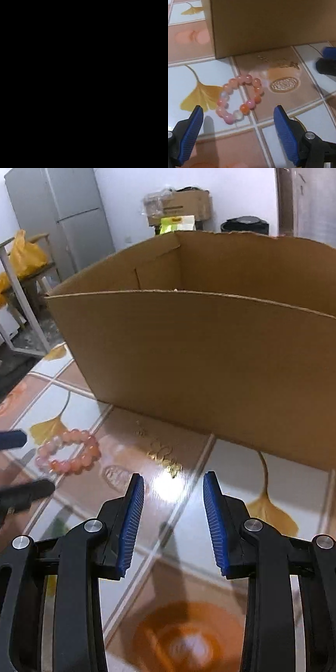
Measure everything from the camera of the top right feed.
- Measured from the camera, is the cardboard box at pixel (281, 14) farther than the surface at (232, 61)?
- no
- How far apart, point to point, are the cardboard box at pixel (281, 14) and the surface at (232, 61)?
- 8.6 cm
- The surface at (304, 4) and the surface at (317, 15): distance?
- 3.8 cm
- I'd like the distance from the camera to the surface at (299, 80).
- 17.6 cm
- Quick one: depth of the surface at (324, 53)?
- 15.8 cm
